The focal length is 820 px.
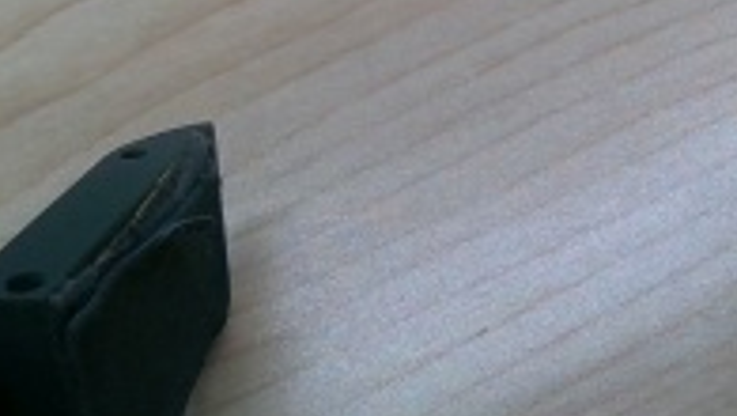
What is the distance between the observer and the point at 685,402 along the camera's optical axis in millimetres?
95

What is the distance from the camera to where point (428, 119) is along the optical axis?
113 millimetres

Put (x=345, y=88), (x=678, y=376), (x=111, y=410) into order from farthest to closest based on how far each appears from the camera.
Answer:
(x=345, y=88) > (x=678, y=376) > (x=111, y=410)

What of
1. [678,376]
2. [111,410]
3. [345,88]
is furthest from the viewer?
[345,88]

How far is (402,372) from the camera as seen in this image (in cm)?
10.0

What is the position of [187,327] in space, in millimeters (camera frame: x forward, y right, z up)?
(85, -18, -12)

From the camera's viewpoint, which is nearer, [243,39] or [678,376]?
[678,376]

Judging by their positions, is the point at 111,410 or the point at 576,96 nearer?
the point at 111,410

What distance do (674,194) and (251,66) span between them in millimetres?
62

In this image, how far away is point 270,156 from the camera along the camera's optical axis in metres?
0.11

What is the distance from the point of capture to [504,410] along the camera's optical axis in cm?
9.7

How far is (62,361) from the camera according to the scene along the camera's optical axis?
6.5 cm

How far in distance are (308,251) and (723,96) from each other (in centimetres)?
6.1

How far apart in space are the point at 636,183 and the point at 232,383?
57 mm

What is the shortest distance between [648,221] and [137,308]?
64 millimetres

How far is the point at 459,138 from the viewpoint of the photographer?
11.2cm

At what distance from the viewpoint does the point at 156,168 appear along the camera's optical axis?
0.08 m

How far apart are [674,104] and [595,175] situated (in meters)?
0.02

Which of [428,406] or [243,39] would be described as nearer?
[428,406]

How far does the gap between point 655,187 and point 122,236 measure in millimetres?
68

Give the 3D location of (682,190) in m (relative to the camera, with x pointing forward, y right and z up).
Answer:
(0.105, 0.042, 0.002)

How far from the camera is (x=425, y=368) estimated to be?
3.93 inches

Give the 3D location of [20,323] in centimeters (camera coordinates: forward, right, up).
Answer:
(6.4, -2.5, -0.8)
